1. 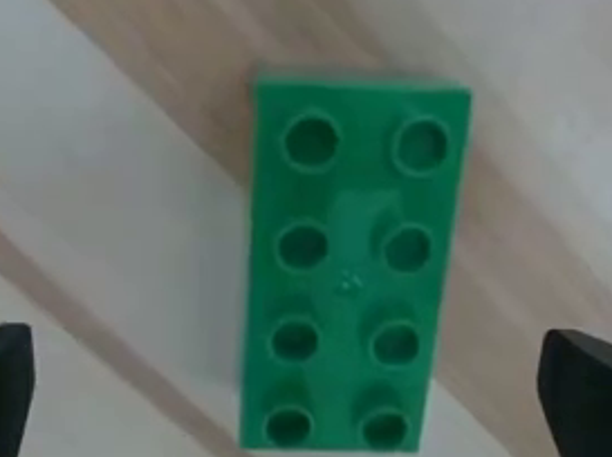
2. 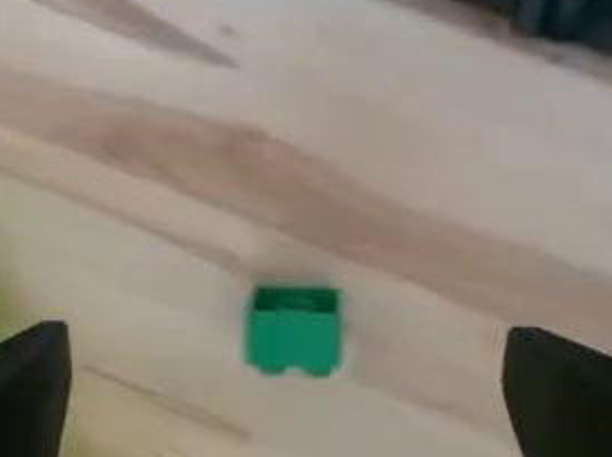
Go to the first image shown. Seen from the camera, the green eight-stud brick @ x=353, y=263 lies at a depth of 11.3 cm.
